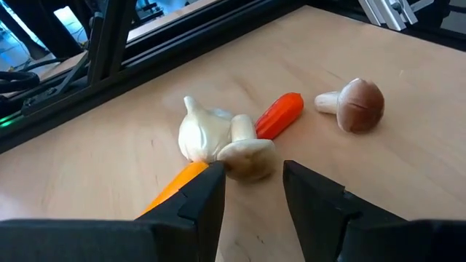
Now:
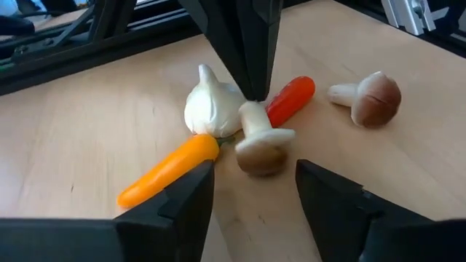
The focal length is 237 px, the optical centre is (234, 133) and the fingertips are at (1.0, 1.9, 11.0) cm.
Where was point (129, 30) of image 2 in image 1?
[124, 68]
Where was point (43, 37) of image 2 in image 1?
[48, 86]
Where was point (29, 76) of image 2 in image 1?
[38, 125]
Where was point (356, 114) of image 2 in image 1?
[342, 122]
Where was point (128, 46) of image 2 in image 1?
[124, 83]
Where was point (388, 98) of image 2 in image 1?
[369, 103]
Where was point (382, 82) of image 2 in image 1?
[361, 88]
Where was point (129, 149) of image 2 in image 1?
[133, 184]
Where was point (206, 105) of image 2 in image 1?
[196, 133]
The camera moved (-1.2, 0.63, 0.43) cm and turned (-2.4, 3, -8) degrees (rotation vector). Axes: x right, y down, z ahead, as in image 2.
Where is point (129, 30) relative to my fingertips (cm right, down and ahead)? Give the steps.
Match in image 1: (124, 68)
Lens distortion: small
Corrected for the turn = (124, 68) rotated by (2.4, -3, 8) degrees = (118, 39)
Shift in x = 118 - 129 = -11 px
Pixels from centre = 118 - 234 = -116 px
Depth = (focal length · move right - pixels from centre · move ahead) / shift = (237 · (-1.2) - (-116) · 0.43) / (-11) = (-284.4 - (-49.88)) / (-11) = -234.52 / (-11) = 21.3 cm
Right of the camera ≈ -9.5 cm
Down from the camera ≈ -9.4 cm
From the fingertips = (right, down, depth) - fingertips = (-9.5, -9.4, 21.3) - (1.0, 1.9, 11.0) = (-10.5, -11.3, 10.3) cm
Between the fingers? no
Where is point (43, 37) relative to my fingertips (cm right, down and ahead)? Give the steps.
Match in image 1: (48, 86)
Lens distortion: small
Corrected for the turn = (48, 86) rotated by (2.4, -3, 8) degrees = (34, 45)
Shift in x = 34 - 43 = -9 px, too small to triangulate
Depth by eye ≈ 21.8 cm
Right of the camera ≈ -17.9 cm
Down from the camera ≈ -9.0 cm
From the fingertips = (right, down, depth) - fingertips = (-17.9, -9.0, 21.8) - (1.0, 1.9, 11.0) = (-18.9, -10.9, 10.8) cm
Between the fingers? no
